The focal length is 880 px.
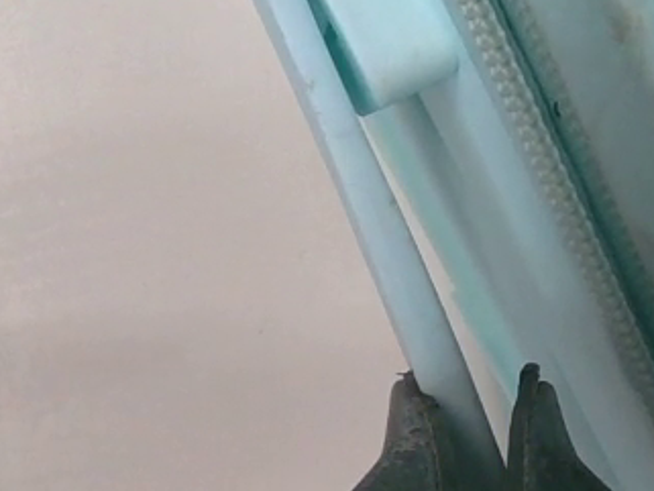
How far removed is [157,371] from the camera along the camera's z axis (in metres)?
0.217

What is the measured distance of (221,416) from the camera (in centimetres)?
21.9

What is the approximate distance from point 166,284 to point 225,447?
0.138ft

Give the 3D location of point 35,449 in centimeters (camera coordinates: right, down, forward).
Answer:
(-6.5, 4.7, 21.5)

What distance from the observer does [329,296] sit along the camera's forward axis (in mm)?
220

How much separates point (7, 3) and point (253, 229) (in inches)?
2.74

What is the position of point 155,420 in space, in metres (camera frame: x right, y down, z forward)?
(-0.039, 0.042, 0.218)

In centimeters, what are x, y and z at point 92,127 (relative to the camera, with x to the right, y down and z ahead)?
(-5.0, -2.6, 21.1)

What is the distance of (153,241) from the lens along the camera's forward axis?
8.43 inches

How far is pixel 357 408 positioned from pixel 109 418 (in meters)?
0.058

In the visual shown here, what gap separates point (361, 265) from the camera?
0.721ft

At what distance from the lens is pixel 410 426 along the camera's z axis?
117 mm

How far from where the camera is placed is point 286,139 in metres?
0.215

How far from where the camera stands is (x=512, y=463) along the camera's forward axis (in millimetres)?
105

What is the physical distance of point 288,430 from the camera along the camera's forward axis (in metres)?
0.222

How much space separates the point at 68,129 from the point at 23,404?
0.063m

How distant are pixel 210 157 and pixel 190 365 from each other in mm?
49
